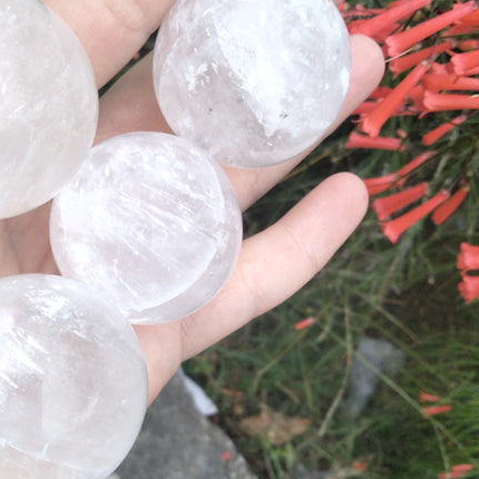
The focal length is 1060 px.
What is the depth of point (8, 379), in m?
0.214
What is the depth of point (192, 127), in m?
0.243
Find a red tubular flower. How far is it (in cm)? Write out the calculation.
Position in the image: (428, 28)
Edge pixels: (387, 49), (477, 2)
Apparent span = √((477 − 387)² + (49 − 2)²) = 102 px
Real span ≈ 2.3 cm
Distance = focal length × real span / apparent span = 1060 × 2.3 / 102 = 23.9 cm
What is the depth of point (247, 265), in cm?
26.3
